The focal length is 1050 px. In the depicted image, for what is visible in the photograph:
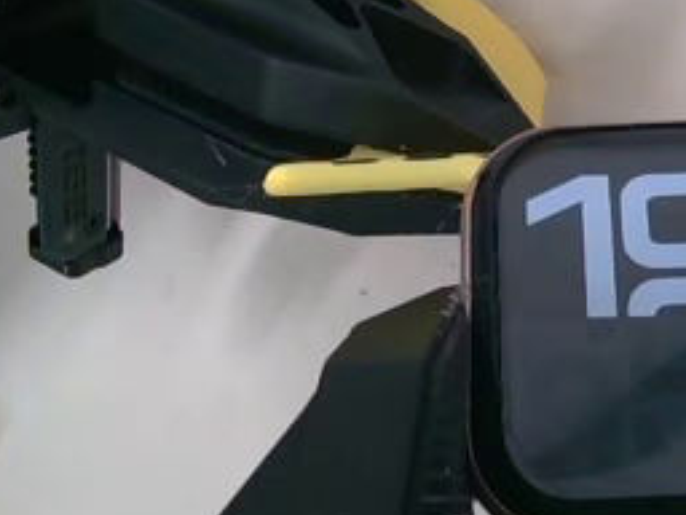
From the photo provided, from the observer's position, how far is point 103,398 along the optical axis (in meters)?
0.249

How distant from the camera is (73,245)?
18.4cm

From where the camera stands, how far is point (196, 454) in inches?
8.67

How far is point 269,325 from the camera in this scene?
0.694ft

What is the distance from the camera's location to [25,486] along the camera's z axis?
0.264 meters

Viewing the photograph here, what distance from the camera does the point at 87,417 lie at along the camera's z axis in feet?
0.825

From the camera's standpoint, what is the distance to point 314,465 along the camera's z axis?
0.242 feet

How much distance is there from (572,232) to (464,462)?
2.3 cm

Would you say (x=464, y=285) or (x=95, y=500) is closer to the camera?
(x=464, y=285)

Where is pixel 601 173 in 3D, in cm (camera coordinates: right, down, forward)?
(2.4, -0.8, 9.8)

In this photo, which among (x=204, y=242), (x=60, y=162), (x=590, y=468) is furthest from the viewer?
(x=204, y=242)

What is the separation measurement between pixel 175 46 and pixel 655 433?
6.8 cm

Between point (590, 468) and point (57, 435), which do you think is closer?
point (590, 468)

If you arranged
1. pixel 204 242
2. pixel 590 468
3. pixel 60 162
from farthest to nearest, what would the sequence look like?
pixel 204 242 > pixel 60 162 > pixel 590 468

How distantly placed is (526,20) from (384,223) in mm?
69

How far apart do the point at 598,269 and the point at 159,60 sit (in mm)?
58

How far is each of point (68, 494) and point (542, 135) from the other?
0.179 m

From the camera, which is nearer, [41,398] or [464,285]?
[464,285]

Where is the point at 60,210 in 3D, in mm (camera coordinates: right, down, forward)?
(-44, -8, 179)

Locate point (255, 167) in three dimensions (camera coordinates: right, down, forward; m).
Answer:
(-0.009, -0.010, 0.123)

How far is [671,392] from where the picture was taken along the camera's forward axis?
0.087 m

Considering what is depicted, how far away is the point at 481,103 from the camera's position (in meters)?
0.130
